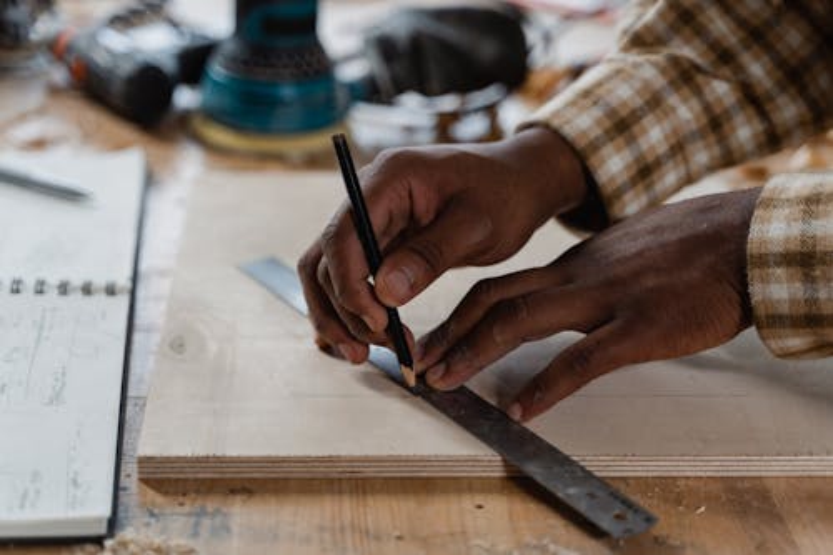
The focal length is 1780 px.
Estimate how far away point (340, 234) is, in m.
0.971
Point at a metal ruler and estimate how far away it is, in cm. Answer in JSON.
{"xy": [495, 429], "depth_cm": 94.8}
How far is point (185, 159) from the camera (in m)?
1.339
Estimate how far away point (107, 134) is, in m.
1.370
